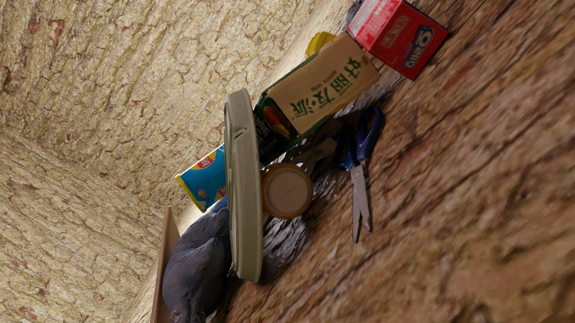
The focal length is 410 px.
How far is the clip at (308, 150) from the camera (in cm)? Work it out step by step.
Edges: (282, 163), (337, 119)
True size ≈ 8.9 cm
Apparent size = √((337 − 282)² + (163 − 119)²) = 70 px
Depth = focal length × true size / apparent size = 410 × 8.9 / 70 = 52.1 cm
